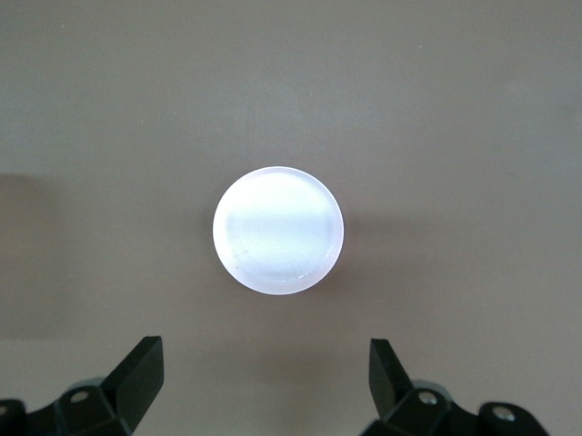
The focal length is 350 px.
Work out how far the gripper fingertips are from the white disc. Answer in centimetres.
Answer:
35
